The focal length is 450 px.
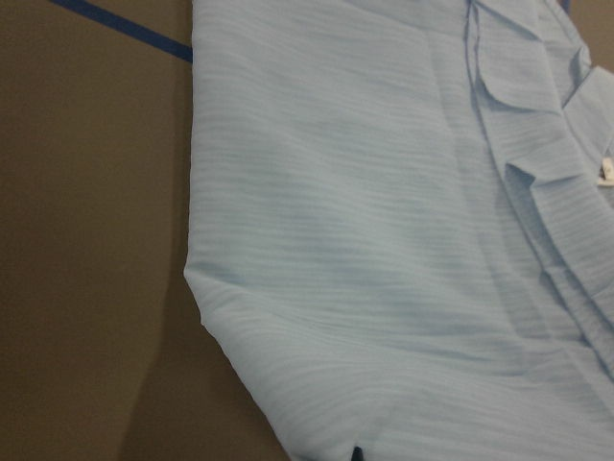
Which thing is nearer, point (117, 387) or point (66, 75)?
point (117, 387)

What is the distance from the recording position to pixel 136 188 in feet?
0.817

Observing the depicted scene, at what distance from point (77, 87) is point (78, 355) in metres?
0.147

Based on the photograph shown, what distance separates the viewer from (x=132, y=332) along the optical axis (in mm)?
233

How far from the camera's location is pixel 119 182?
0.247 meters

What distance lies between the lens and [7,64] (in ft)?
0.786

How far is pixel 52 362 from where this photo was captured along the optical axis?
0.218m

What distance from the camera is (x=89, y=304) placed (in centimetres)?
22.9

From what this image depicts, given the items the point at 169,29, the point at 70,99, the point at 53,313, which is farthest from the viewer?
the point at 169,29

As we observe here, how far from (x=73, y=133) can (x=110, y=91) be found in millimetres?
33

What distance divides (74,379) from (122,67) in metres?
0.175

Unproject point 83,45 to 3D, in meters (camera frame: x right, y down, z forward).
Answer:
(-0.129, -0.108, 0.257)

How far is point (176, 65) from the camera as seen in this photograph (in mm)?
271

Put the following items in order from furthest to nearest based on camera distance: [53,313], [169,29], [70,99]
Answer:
[169,29] > [70,99] > [53,313]

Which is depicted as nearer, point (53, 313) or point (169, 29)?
point (53, 313)

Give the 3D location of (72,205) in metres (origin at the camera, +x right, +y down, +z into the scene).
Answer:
(-0.124, -0.015, 0.236)

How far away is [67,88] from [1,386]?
158 millimetres

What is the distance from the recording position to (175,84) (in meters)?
0.268

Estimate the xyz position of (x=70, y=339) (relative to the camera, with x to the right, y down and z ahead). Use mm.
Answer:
(-118, 53, 223)

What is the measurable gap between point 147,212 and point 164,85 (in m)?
0.079

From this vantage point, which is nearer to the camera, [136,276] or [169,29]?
[136,276]

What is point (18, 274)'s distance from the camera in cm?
21.9

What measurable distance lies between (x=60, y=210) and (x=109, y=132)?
0.170ft
